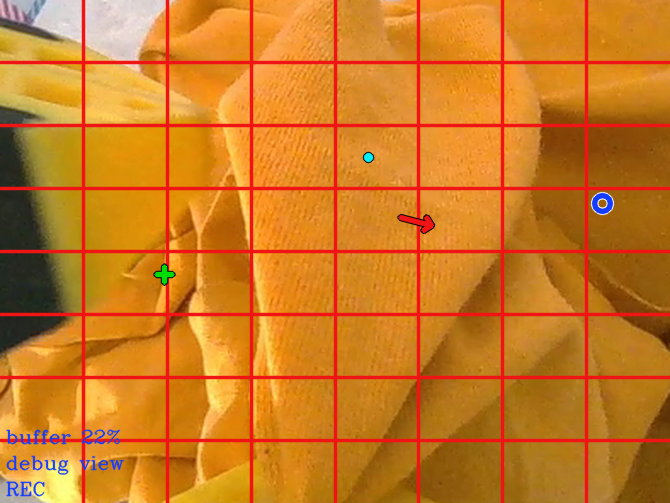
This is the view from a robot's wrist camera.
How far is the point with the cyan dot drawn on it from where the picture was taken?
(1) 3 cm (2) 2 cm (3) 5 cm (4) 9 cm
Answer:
(4) 9 cm
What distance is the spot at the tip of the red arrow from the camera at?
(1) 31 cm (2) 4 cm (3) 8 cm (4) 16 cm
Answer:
(3) 8 cm
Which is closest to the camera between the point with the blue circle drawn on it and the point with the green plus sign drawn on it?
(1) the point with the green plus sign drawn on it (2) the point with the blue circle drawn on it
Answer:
(2) the point with the blue circle drawn on it
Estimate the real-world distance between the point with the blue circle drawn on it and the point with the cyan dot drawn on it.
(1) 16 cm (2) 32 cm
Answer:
(1) 16 cm
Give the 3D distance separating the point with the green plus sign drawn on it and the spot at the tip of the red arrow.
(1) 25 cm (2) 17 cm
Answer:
(1) 25 cm
